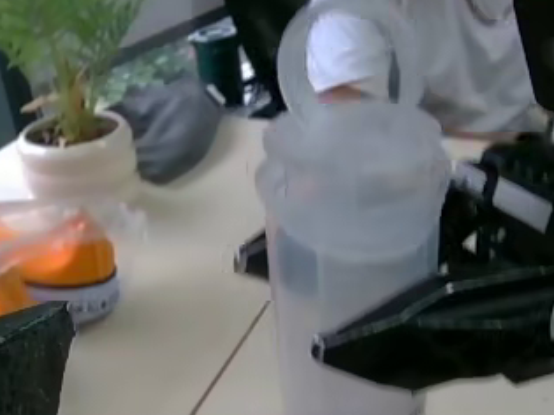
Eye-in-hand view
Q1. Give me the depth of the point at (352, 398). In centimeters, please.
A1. 17.0 cm

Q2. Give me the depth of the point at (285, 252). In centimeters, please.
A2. 15.9 cm

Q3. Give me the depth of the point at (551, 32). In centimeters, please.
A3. 18.8 cm

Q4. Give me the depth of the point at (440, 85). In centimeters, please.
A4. 100.2 cm

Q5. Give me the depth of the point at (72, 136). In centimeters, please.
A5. 54.7 cm

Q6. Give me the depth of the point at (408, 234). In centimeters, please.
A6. 15.0 cm

